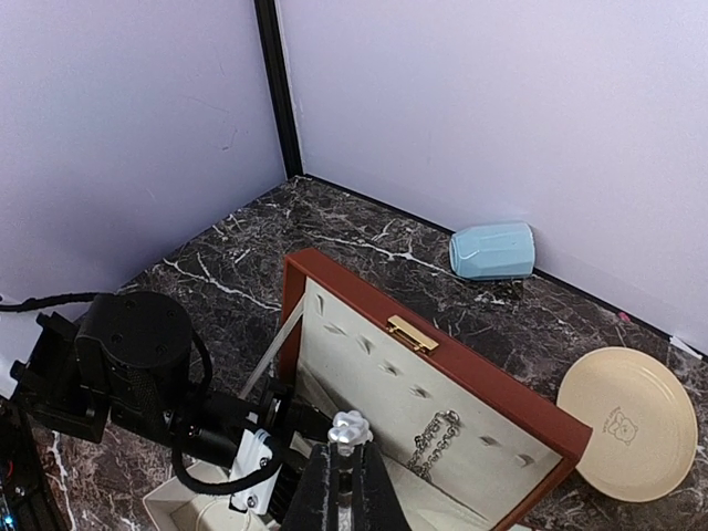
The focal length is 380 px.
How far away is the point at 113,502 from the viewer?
1.057 ft

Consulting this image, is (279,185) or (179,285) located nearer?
(179,285)

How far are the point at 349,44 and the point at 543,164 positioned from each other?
0.372m

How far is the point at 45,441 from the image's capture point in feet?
1.224

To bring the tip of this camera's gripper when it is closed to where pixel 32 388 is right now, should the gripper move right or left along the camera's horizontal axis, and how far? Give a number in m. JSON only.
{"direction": "left", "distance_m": 0.208}

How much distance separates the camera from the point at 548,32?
0.354 metres

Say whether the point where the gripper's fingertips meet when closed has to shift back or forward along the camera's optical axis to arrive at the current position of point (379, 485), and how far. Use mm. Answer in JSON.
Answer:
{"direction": "back", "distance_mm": 23}

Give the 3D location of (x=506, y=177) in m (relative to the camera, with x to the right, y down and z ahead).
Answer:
(0.239, -0.131, 0.515)

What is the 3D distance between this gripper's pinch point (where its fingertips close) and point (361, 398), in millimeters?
145

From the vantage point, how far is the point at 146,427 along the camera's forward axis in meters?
0.223

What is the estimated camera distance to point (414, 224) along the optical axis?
65.1 centimetres

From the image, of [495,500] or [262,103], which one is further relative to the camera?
[262,103]

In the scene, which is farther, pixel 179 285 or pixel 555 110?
pixel 179 285

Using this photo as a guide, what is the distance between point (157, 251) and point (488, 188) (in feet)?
2.029

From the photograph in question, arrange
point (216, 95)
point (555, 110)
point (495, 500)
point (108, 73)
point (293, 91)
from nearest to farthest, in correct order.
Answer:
point (495, 500) → point (555, 110) → point (108, 73) → point (216, 95) → point (293, 91)

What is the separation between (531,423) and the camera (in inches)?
6.21

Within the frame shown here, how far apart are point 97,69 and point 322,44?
0.394m

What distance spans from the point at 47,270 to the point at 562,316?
0.828 metres

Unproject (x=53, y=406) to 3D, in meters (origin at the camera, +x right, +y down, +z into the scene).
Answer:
(-0.200, 0.097, 0.196)

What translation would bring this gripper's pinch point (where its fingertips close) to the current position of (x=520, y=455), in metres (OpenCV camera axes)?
(0.089, 0.044, 0.068)

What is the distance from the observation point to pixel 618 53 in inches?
12.08

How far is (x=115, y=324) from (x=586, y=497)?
448 millimetres

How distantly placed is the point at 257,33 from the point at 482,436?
0.775m

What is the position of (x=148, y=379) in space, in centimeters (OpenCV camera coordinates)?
(-10.8, 6.3, 18.5)

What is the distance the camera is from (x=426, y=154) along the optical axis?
59.7 cm

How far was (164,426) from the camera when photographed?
22.1 cm

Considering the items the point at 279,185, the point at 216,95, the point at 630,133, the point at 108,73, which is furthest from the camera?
the point at 279,185
